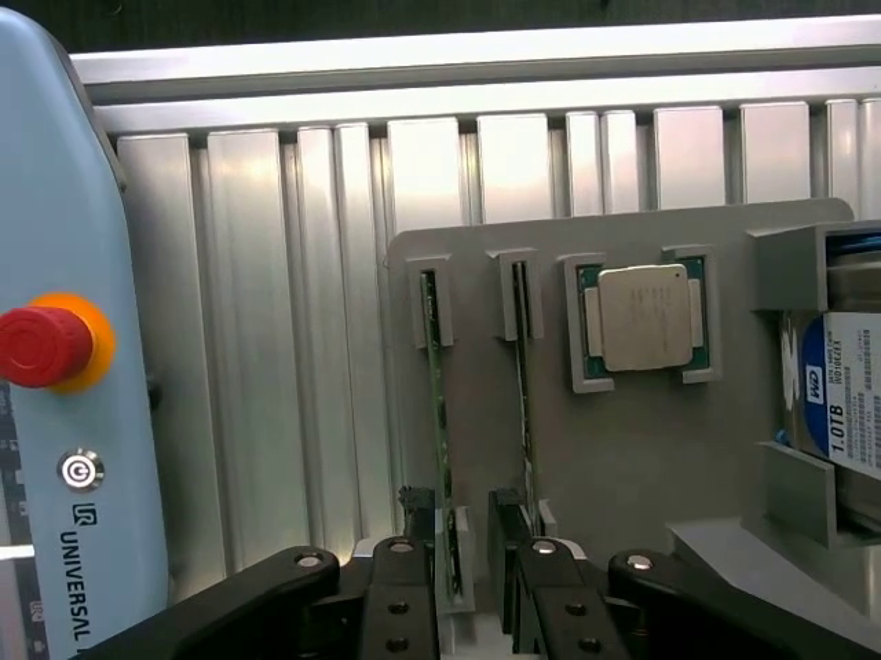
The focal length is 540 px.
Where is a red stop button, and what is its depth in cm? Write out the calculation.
Location: (47, 344)
Edge pixels: (46, 307), (46, 385)
Size in pixels = 385 − 307 = 78 px
True size ≈ 2.7 cm
Distance = focal length × true size / size in pixels = 540 × 2.7 / 78 = 18.7 cm
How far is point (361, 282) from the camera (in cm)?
24.5
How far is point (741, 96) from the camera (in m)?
0.243
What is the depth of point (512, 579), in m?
0.110
